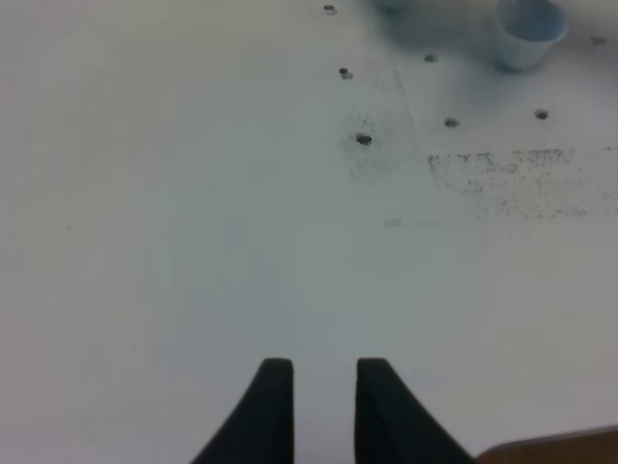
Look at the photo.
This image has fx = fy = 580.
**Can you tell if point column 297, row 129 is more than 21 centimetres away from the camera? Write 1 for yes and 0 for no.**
1

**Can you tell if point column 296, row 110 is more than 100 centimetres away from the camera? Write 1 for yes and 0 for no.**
0

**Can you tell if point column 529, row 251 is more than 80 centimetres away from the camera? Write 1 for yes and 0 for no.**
0

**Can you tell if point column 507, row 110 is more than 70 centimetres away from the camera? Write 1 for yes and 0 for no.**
0

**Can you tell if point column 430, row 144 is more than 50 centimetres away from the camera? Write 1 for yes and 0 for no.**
0

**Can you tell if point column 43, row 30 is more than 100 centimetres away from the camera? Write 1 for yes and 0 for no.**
0

